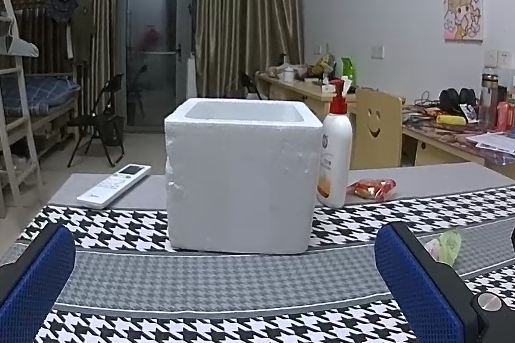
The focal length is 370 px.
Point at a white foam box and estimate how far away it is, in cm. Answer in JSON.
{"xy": [242, 167], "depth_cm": 39.6}
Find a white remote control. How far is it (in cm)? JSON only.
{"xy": [120, 180], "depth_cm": 59.7}
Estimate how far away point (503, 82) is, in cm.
119.8
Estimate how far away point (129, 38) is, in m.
4.035
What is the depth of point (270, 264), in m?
0.397
